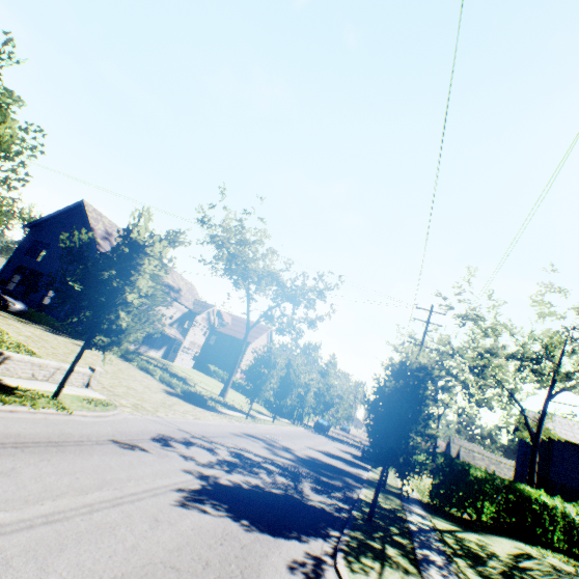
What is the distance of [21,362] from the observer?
12367 mm

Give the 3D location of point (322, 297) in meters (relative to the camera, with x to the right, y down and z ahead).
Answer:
(4.05, 1.04, 40.31)

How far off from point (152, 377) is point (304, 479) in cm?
1616

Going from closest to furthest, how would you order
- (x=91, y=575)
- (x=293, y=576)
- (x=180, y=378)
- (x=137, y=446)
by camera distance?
1. (x=91, y=575)
2. (x=293, y=576)
3. (x=137, y=446)
4. (x=180, y=378)

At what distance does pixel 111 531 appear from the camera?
5389 mm

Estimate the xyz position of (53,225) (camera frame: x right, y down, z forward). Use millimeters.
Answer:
(-23121, -6187, 33577)

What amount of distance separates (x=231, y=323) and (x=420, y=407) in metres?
50.6

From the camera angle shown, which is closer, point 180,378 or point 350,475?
point 350,475

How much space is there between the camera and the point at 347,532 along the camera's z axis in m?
9.27

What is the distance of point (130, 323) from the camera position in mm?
11848

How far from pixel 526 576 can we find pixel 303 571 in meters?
11.2

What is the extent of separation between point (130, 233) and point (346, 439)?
4960cm

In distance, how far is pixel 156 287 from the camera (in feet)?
41.7

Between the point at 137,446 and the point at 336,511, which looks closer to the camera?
the point at 137,446

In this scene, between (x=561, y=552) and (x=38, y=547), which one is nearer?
(x=38, y=547)

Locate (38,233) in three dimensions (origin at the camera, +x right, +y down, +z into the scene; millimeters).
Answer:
(-24571, -5377, 33648)

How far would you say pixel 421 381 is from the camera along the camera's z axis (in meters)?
12.0

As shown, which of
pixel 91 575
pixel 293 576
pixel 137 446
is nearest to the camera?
pixel 91 575

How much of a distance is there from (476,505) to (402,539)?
1214cm

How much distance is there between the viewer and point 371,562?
7.85m

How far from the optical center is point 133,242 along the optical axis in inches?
485

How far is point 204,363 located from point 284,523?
44.2 meters

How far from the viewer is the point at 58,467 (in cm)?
690
